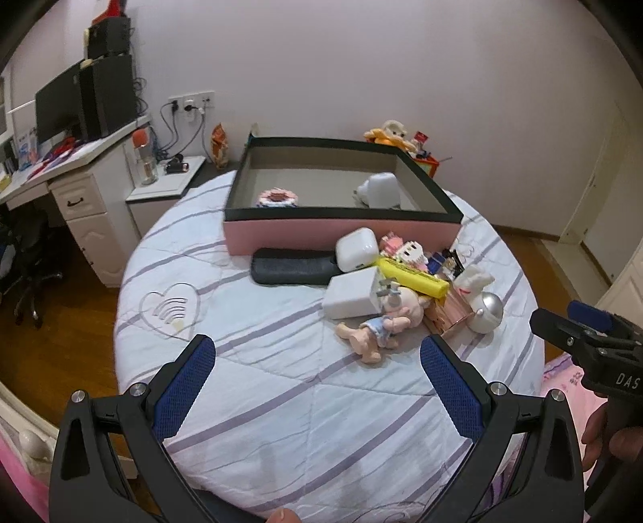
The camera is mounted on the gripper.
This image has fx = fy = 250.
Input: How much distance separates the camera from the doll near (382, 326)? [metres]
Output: It's about 0.187 metres away.
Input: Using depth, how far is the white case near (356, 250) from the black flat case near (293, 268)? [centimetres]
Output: Roughly 6.4 centimetres.
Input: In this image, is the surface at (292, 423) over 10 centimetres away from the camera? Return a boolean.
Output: true
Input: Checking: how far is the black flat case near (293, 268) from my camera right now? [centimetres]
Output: 24.7 centimetres from the camera.
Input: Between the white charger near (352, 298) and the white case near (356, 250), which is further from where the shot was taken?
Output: The white case, it's more distant.
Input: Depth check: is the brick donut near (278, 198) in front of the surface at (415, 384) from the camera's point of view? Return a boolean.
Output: false
